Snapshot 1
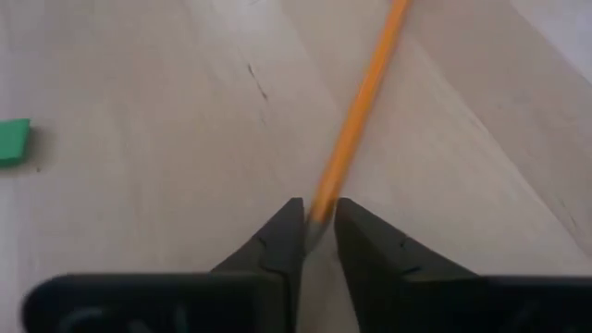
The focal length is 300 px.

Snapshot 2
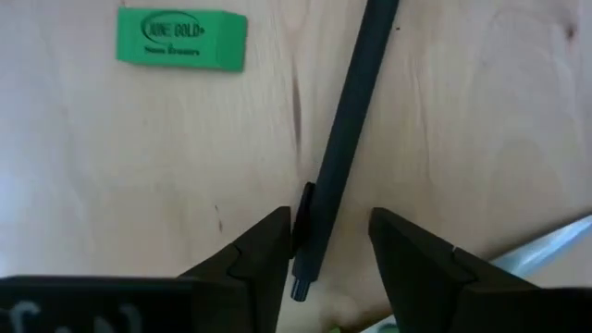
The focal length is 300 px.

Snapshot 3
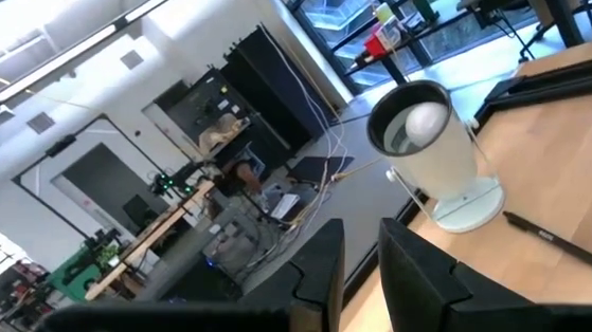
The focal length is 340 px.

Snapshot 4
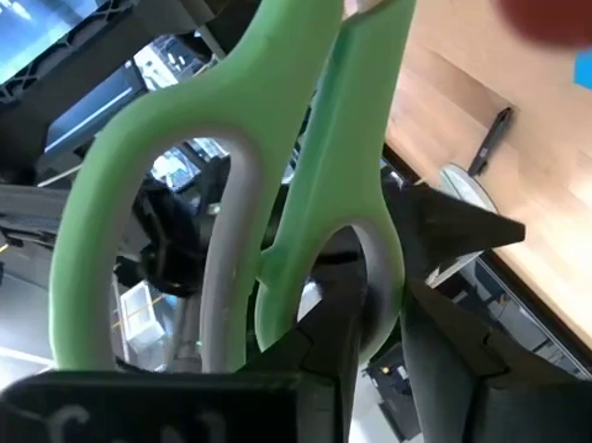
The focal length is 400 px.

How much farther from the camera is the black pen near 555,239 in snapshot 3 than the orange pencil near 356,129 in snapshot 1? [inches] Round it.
9 inches
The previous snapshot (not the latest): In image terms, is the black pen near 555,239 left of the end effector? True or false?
false
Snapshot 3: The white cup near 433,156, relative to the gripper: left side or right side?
right
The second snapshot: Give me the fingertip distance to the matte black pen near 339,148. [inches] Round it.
roughly 1 inch
